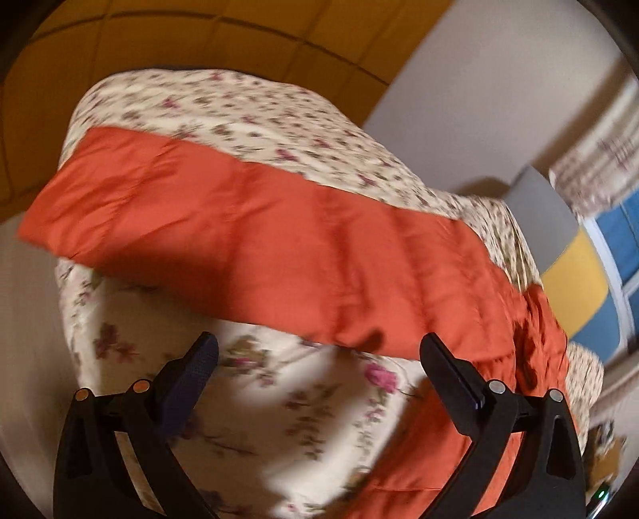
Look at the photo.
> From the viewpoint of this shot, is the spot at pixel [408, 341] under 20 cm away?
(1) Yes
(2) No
(1) Yes
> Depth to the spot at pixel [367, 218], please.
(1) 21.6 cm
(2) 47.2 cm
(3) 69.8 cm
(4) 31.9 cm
(1) 21.6 cm
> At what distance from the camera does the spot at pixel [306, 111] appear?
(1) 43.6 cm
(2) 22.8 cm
(1) 43.6 cm
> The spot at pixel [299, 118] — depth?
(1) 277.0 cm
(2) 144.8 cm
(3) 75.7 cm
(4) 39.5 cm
(4) 39.5 cm
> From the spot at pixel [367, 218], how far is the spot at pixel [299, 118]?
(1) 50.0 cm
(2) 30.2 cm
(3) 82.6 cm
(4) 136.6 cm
(2) 30.2 cm
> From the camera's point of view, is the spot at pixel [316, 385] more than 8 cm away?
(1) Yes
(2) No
(1) Yes
